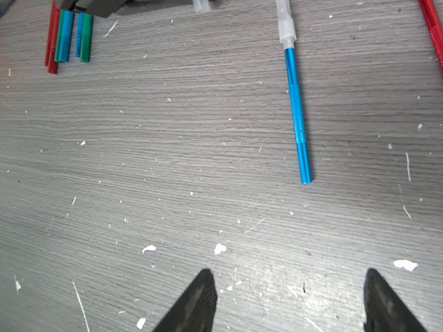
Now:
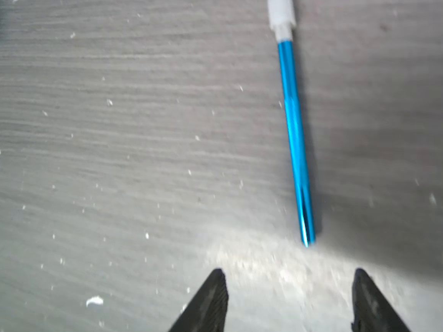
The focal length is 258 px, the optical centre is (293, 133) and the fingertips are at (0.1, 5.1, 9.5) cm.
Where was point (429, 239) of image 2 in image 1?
[389, 174]
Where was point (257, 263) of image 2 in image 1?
[270, 204]
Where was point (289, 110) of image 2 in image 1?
[292, 93]
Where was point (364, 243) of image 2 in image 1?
[345, 181]
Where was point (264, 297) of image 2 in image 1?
[275, 229]
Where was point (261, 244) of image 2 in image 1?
[273, 190]
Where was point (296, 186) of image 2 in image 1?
[297, 142]
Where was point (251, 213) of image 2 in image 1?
[267, 168]
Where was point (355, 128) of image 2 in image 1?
[337, 103]
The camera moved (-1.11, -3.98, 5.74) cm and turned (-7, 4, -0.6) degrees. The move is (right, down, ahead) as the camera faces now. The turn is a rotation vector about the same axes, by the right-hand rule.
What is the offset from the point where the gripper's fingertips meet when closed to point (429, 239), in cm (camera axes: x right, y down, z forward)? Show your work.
In image 1: (389, 174)
Lens distortion: small
With the camera's turn undone = (389, 174) rotated by (7, -4, 0.6) degrees = (368, 142)
Parallax in y = 142 - 239 = -97 px
Pixels from centre = 142 - 133 = 9 px
Depth = (focal length * move down - pixels from centre * move ahead) / parallax = (258 * (-3.98) - 9 * 5.74) / (-97) = (-1026.84 - 51.66) / (-97) = -1078.5 / (-97) = 11.1 cm
Right of the camera: about 5.9 cm
Down from the camera: about 4.3 cm
From the fingertips = (right, down, depth) - fingertips = (5.9, 4.3, 11.1) - (0.1, 5.1, 9.5) = (5.8, -0.8, 1.6) cm
Between the fingers? no
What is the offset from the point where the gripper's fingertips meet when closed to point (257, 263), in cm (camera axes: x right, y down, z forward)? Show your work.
In image 1: (270, 204)
Lens distortion: small
With the camera's turn undone = (270, 204) rotated by (7, -4, 0.6) degrees = (252, 171)
Parallax in y = 171 - 263 = -92 px
Pixels from centre = 171 - 133 = 38 px
Depth = (focal length * move down - pixels from centre * move ahead) / parallax = (258 * (-3.98) - 38 * 5.74) / (-92) = (-1026.84 - 218.12) / (-92) = -1244.96 / (-92) = 13.5 cm
Right of the camera: about -1.9 cm
Down from the camera: about 6.4 cm
From the fingertips = (right, down, depth) - fingertips = (-1.9, 6.4, 13.5) - (0.1, 5.1, 9.5) = (-2.0, 1.3, 4.0) cm
Between the fingers? no
